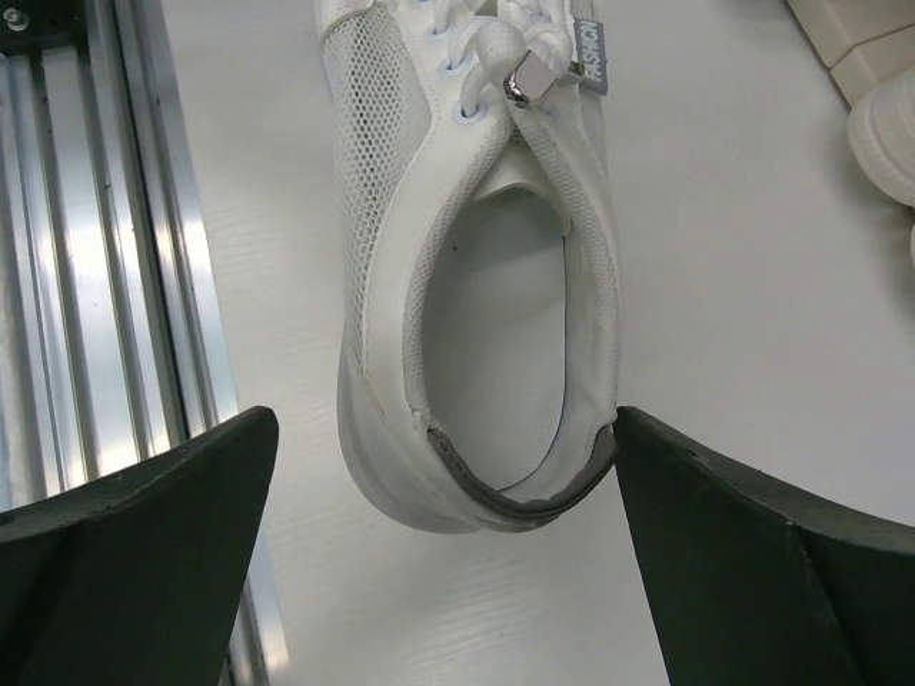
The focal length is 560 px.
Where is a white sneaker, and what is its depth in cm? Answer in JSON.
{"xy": [478, 393], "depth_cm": 16.4}
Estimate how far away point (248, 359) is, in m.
0.331
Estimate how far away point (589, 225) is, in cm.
13.8
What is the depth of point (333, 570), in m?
0.308
